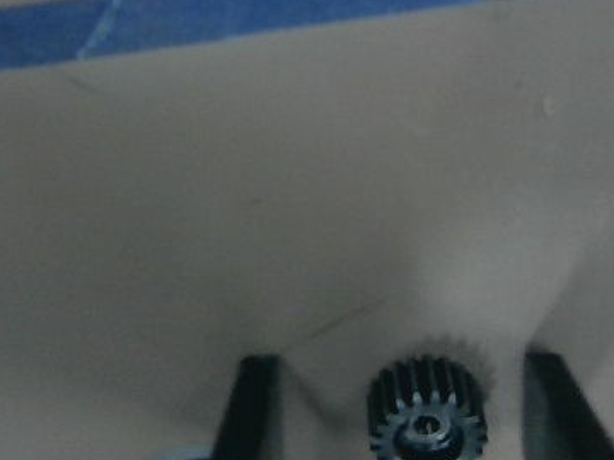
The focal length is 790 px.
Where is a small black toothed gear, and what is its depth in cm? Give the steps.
Position in the image: (425, 402)
Edge pixels: (370, 425), (483, 413)
Size in pixels = √((483 − 370)² + (425 − 413)²) = 114 px
Real size ≈ 2.1 cm
Distance from the camera = focal length × real size / size in pixels = 790 × 2.1 / 114 = 14.6 cm
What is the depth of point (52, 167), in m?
0.13
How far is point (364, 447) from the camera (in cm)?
15.9
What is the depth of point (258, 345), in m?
0.15
